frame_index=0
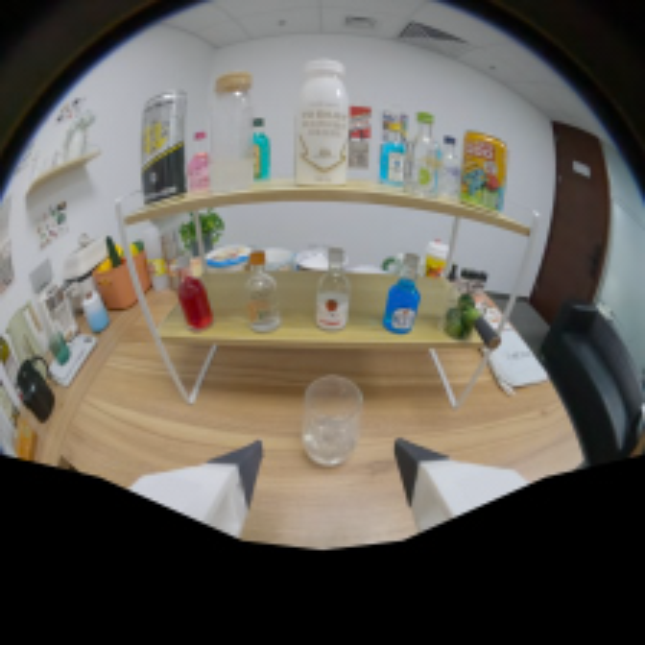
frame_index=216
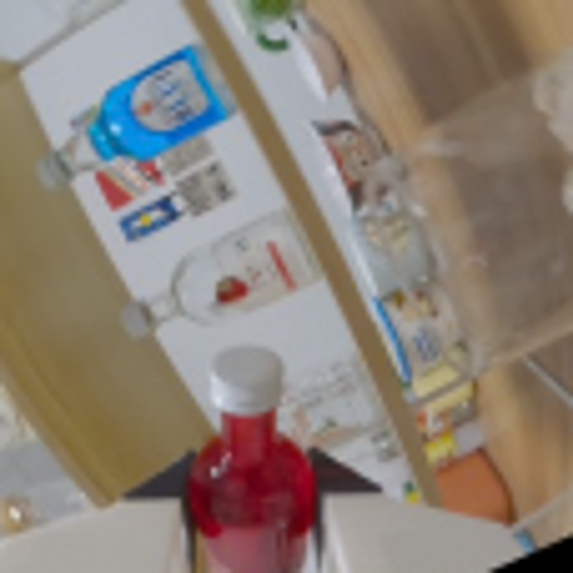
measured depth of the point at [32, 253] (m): 0.247
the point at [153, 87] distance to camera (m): 0.165
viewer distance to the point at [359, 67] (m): 0.486
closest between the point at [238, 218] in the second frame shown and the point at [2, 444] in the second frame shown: point at [2, 444] in the second frame shown
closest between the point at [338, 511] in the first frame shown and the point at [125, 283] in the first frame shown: point at [338, 511] in the first frame shown
